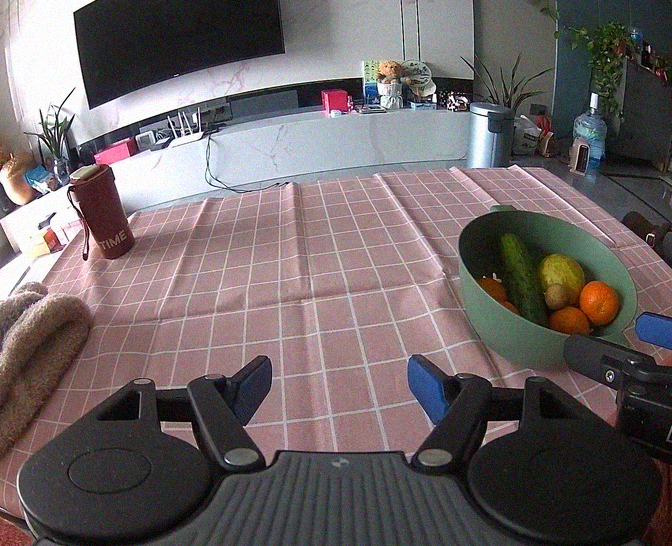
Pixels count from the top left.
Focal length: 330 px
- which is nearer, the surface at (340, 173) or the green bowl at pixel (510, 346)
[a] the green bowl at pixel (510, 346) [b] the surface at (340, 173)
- a
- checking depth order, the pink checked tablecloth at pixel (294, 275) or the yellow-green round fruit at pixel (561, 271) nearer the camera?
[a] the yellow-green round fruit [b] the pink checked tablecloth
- a
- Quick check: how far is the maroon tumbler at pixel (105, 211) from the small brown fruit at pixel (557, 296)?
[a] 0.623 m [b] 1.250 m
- a
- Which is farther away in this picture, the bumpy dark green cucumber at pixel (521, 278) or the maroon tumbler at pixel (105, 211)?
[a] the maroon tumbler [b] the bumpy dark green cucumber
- a
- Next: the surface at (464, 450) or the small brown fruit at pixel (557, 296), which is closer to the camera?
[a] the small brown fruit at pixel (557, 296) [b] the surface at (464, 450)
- b
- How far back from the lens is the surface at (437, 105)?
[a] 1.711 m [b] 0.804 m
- a
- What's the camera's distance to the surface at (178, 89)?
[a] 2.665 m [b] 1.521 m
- b
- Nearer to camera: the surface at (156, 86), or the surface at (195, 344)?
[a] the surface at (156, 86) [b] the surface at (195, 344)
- b
